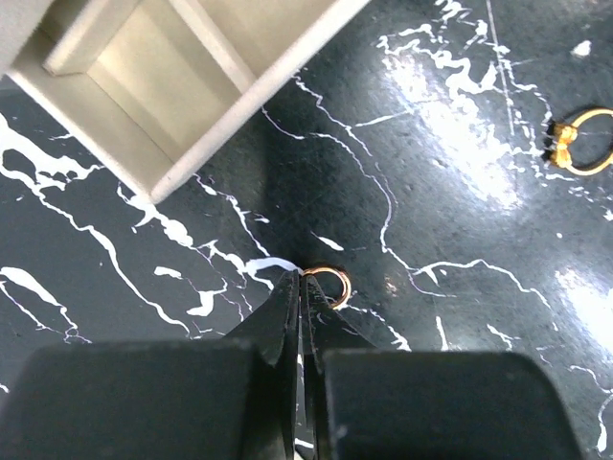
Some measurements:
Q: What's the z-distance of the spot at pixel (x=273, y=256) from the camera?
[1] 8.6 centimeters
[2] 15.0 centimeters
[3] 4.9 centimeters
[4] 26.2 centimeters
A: 2
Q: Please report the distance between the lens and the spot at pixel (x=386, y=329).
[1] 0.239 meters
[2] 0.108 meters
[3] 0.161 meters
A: 3
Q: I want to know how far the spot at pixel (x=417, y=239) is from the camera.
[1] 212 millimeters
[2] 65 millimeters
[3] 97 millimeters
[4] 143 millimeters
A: 4
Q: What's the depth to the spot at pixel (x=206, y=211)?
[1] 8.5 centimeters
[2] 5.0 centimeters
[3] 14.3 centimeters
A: 3
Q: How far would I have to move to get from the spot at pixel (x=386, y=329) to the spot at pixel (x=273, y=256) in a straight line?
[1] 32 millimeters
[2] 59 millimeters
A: 2
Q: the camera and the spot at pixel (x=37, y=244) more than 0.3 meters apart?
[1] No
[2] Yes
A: 1
